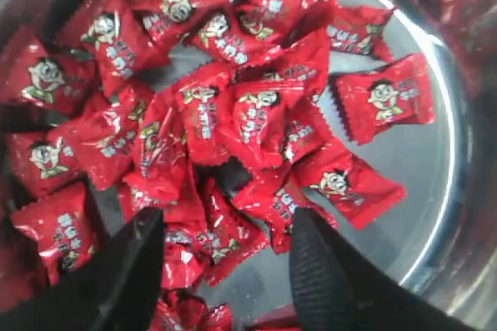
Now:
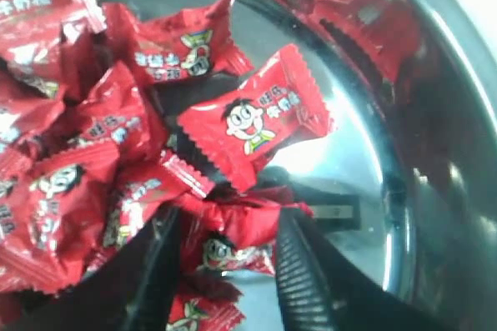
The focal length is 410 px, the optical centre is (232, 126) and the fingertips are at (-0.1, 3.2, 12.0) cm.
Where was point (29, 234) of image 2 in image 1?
[238, 129]
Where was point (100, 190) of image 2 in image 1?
[286, 113]
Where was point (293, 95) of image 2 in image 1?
[416, 88]
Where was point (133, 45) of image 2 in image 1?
[328, 19]
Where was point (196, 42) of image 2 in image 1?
[373, 31]
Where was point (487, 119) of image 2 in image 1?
out of view
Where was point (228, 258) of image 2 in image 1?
[339, 192]
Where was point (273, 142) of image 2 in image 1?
[396, 117]
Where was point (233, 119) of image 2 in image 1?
[376, 92]
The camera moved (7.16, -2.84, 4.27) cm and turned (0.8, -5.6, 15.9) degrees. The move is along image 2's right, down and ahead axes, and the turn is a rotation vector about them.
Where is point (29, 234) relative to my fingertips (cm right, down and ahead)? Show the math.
In image 1: (238, 129)
Lens distortion: small
Corrected for the turn = (238, 129) rotated by (-0.8, 5.6, -15.9) degrees = (279, 127)
Shift in x = 279 - 29 = 250 px
Pixels from centre = 279 - 232 = 47 px
Depth = (focal length * move right - pixels from centre * move ahead) / shift = (410 * 7.16 - 47 * 4.27) / 250 = (2935.6 - 200.69) / 250 = 2734.91 / 250 = 10.9 cm
Right of the camera = (x - centre x) * depth / focal length = (29 - 232) * 10.9 / 410 = -5.4 cm
Down from the camera = (y - centre y) * depth / focal length = (234 - 126) * 10.9 / 410 = 2.9 cm
Offset = (right, down, depth) - fingertips = (-5.4, 2.9, 10.9) - (-0.1, 3.2, 12.0) = (-5.3, -0.3, -1.1) cm
Between the fingers? no
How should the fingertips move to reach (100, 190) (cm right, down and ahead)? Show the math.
In image 1: (286, 113)
Lens distortion: small
Corrected for the turn = (286, 113) rotated by (-0.8, 5.6, -15.9) degrees = (322, 98)
Shift in x = 322 - 100 = 222 px
Pixels from centre = 322 - 232 = 90 px
Depth = (focal length * move right - pixels from centre * move ahead) / shift = (410 * 7.16 - 90 * 4.27) / 222 = (2935.6 - 384.3) / 222 = 2551.3 / 222 = 11.5 cm
Right of the camera = (x - centre x) * depth / focal length = (100 - 232) * 11.5 / 410 = -3.7 cm
Down from the camera = (y - centre y) * depth / focal length = (190 - 126) * 11.5 / 410 = 1.8 cm
Offset = (right, down, depth) - fingertips = (-3.7, 1.8, 11.5) - (-0.1, 3.2, 12.0) = (-3.6, -1.4, -0.5) cm
Between the fingers? maybe
